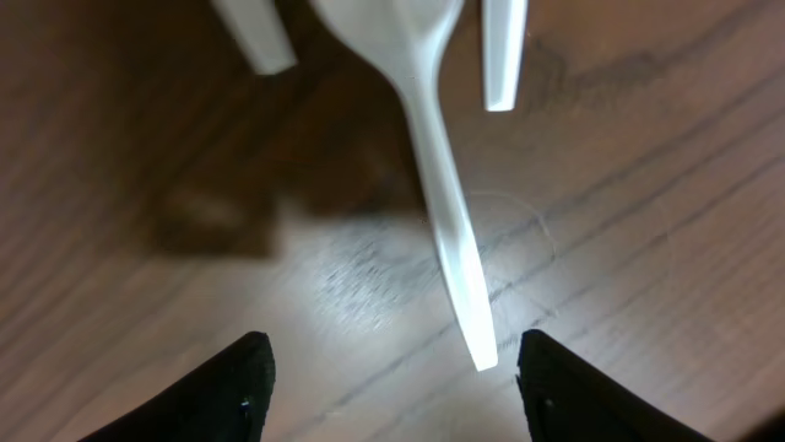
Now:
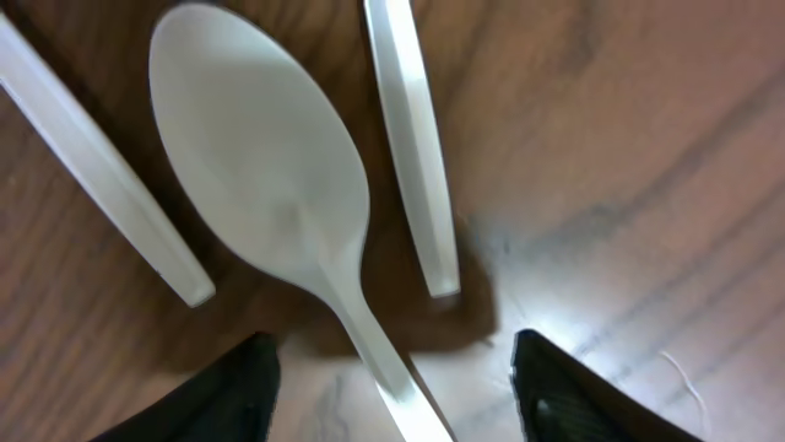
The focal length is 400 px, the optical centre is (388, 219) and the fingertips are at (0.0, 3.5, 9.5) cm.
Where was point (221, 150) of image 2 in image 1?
out of view
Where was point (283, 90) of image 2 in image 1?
out of view
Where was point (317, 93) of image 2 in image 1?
out of view
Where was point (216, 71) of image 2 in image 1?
out of view
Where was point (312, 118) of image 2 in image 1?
out of view
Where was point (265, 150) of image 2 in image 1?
out of view
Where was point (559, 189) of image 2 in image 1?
[620, 28]
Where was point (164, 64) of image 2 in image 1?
out of view
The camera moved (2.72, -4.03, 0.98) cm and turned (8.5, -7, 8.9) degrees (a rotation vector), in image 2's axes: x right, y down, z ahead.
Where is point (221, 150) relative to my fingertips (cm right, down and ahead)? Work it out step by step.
Match in image 1: out of view, so can't triangulate
Depth ≈ 8.9 cm
Right of the camera = (x - centre x) × depth / focal length = (221 - 388) × 8.9 / 400 = -3.7 cm
Down from the camera = (y - centre y) × depth / focal length = (150 - 219) × 8.9 / 400 = -1.5 cm
From the fingertips = (right, down, depth) - fingertips = (-3.7, -1.5, 8.9) - (0.0, 3.5, 9.5) = (-3.7, -5.0, -0.6) cm
Between the fingers? no
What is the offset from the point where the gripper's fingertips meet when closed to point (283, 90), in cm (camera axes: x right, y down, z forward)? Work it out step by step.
Match in image 1: out of view, so can't triangulate
Depth ≈ 8.5 cm
Right of the camera = (x - centre x) × depth / focal length = (283 - 388) × 8.5 / 400 = -2.2 cm
Down from the camera = (y - centre y) × depth / focal length = (90 - 219) × 8.5 / 400 = -2.7 cm
From the fingertips = (right, down, depth) - fingertips = (-2.2, -2.7, 8.5) - (0.0, 3.5, 9.5) = (-2.2, -6.2, -1.0) cm
Between the fingers? no
